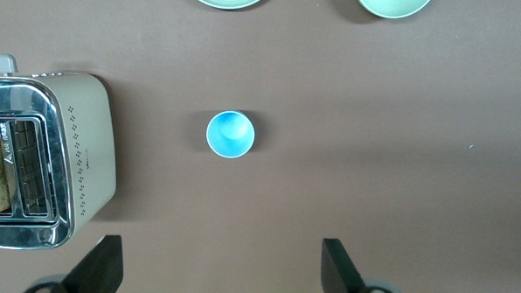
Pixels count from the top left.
to point at the toaster at (50, 118) how must the gripper move in left right and up down
[cm] Answer in a sentence.
Move the gripper 25.0 cm to the left and 5.1 cm up.

how far do I still have to push forward to be even with the toaster at (50, 118)
[cm] Tell me briefly.
Approximately 29.3 cm.

